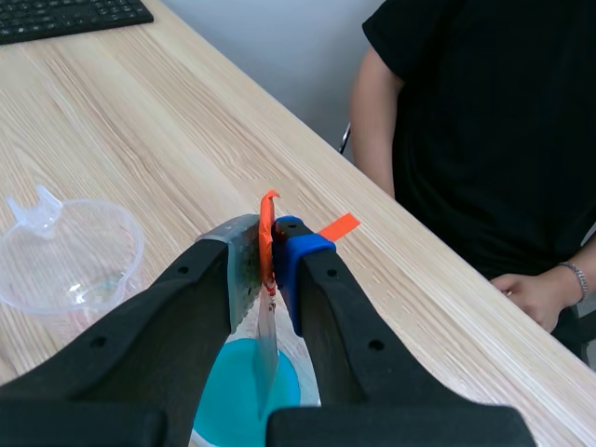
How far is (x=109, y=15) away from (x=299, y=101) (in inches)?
17.01

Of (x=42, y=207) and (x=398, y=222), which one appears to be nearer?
(x=42, y=207)

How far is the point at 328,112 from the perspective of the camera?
0.906 meters

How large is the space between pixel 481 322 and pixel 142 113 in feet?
1.554

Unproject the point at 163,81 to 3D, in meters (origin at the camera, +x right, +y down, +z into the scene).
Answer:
(-0.201, -0.201, 0.518)

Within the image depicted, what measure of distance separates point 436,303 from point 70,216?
343 mm

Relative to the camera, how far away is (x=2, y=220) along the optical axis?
346mm

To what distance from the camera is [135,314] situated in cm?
6.9

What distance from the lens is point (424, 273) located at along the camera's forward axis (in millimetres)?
397

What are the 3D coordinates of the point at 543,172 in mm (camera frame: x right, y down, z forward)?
(339, -69, 511)

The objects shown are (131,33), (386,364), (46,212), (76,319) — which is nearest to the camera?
(386,364)

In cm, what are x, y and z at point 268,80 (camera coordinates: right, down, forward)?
(-8.1, -32.4, 83.6)

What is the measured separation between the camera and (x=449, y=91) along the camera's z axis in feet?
1.773

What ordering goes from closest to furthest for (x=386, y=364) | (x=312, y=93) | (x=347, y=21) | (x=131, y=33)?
(x=386, y=364) → (x=131, y=33) → (x=347, y=21) → (x=312, y=93)

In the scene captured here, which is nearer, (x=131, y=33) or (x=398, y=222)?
(x=398, y=222)

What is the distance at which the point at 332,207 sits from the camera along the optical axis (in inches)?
17.00

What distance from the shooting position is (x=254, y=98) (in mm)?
532

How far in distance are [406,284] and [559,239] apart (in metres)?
0.334

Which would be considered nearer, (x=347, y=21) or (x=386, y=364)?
(x=386, y=364)

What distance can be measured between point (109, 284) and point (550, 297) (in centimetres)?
59.2

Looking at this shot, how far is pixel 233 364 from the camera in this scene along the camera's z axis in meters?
0.285

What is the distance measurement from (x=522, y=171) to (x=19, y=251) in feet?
1.930

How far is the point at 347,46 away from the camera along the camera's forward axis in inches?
30.52
